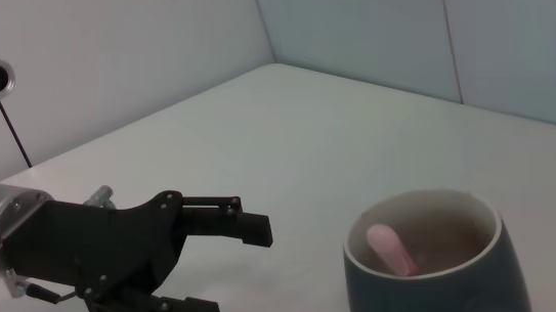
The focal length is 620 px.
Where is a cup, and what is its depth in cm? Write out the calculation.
Pixel: (439, 282)
Edge pixels: (345, 269), (520, 269)
Size in pixels = 520 − 345 = 175 px
Real size ≈ 8.5 cm
Depth = focal length × real size / size in pixels = 620 × 8.5 / 175 = 30.1 cm
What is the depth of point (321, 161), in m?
0.602
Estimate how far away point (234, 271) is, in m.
0.468
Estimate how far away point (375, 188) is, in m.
0.530
